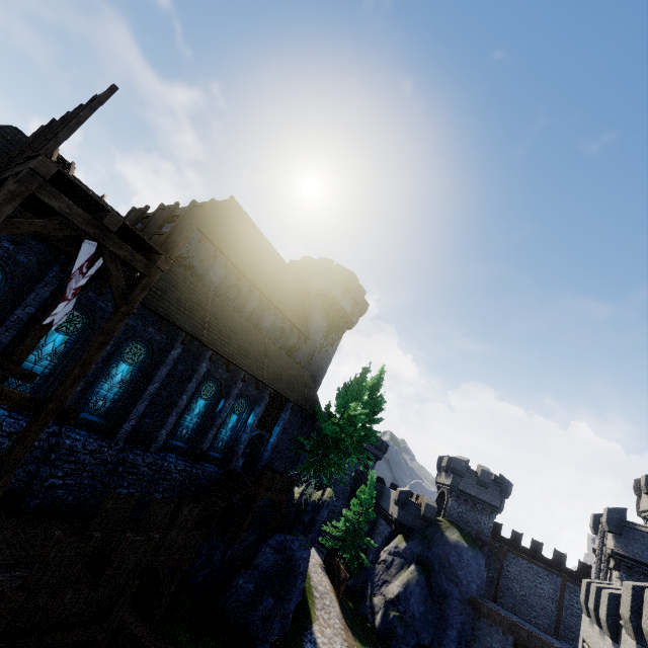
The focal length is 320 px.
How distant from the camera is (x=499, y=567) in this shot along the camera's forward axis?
3222cm

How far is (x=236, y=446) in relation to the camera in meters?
21.5

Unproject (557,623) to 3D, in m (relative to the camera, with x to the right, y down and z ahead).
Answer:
(22.34, 28.64, 31.02)

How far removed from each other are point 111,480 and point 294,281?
21.3 m

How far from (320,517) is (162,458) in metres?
15.6

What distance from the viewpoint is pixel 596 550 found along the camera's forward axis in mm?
30391

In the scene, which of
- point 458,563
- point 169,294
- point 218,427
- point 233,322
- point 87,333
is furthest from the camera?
point 458,563

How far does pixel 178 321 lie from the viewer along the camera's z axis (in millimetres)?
16438

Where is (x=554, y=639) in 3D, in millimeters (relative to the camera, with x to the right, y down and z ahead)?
(20073, 27484, 28234)

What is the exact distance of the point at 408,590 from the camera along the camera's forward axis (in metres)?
29.6

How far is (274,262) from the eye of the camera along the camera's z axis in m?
28.6

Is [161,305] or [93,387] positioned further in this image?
[161,305]

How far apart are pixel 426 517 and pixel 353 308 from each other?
2419 cm

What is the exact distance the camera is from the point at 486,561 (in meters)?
35.5

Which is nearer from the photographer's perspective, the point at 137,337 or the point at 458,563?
the point at 137,337

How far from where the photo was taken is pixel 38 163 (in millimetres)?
6293

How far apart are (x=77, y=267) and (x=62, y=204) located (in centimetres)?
316

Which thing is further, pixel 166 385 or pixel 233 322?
pixel 233 322

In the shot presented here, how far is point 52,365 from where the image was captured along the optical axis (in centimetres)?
1291

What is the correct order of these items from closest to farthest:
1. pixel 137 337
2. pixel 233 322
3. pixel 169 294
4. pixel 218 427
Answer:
pixel 137 337 < pixel 169 294 < pixel 218 427 < pixel 233 322

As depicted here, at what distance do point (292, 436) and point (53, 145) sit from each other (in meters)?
23.9

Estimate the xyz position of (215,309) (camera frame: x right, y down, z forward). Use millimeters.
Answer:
(-6593, -889, 19625)

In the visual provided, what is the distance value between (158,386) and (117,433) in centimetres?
269
